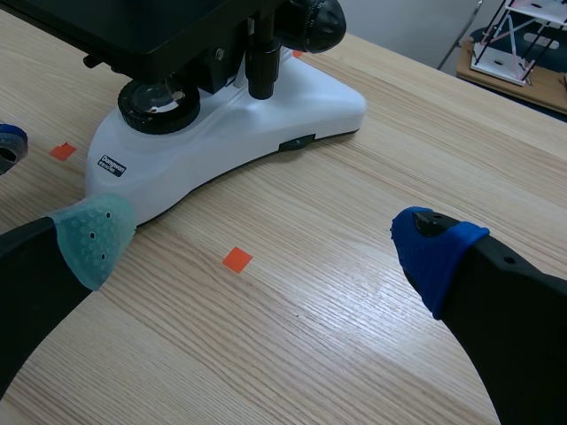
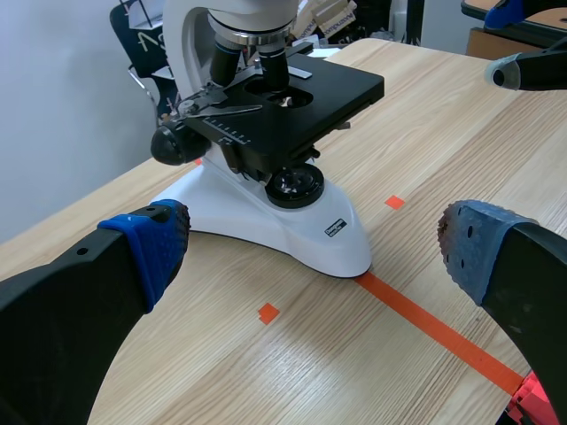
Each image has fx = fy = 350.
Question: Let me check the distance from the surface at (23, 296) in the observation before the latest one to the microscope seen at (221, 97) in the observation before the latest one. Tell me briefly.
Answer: Approximately 0.259 meters.

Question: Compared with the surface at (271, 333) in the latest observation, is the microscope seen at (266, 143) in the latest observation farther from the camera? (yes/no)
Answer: No

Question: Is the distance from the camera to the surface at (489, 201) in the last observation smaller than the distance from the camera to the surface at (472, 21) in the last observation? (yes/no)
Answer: Yes

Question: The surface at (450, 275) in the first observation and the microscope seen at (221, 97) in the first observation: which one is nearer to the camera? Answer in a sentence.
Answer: The surface at (450, 275) in the first observation is nearer.

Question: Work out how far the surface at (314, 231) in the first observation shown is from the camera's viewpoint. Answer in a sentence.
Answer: The surface at (314, 231) in the first observation shown sits about 0.330 meters away.

